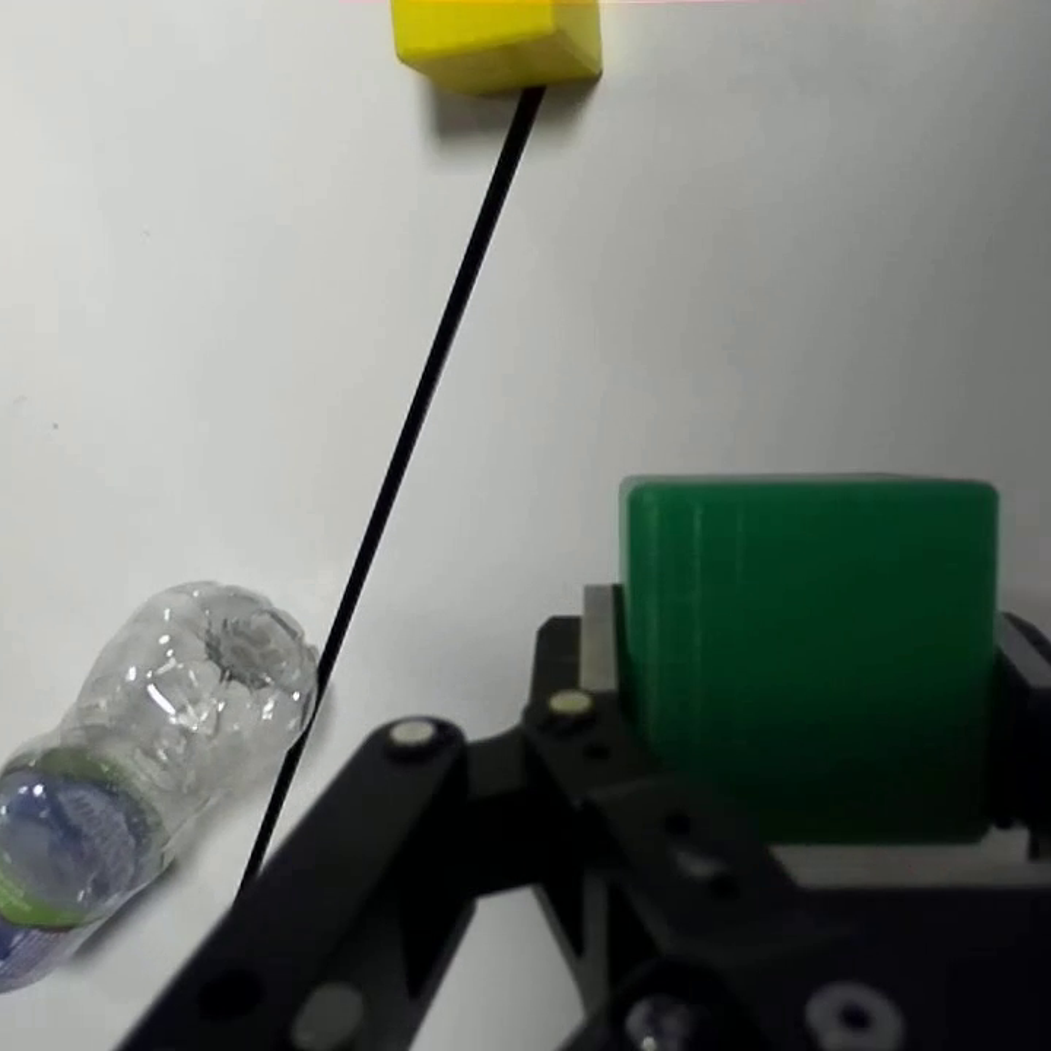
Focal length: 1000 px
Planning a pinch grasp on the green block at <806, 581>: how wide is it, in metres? 0.050 metres
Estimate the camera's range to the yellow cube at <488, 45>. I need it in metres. 0.279 metres
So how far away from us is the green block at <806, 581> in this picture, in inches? 5.4 inches
